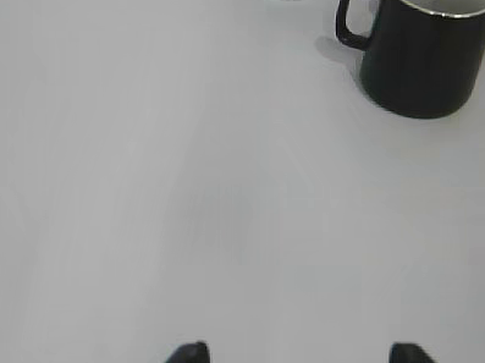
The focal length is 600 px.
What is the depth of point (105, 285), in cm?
33.9
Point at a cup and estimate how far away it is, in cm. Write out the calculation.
Location: (425, 43)
Opposite edges: (337, 13), (483, 54)
Size in pixels = sqrt((483 - 337)^2 + (54 - 13)^2) = 152 px
True size: about 11.6 cm
Depth = focal length * true size / size in pixels = 600 * 11.6 / 152 = 45.8 cm
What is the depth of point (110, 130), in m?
0.427
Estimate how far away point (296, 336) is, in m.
0.326
